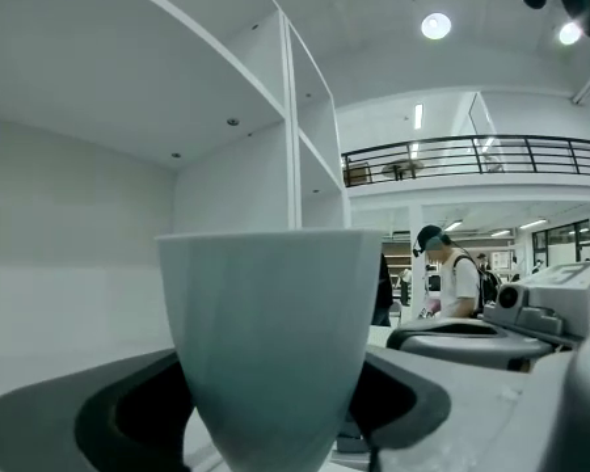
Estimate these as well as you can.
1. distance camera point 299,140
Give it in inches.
10.7
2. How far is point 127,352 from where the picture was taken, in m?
0.213
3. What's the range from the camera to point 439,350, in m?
0.083
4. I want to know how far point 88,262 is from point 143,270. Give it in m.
0.089
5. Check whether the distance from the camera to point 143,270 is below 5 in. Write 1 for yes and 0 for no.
0
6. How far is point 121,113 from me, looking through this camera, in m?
0.157
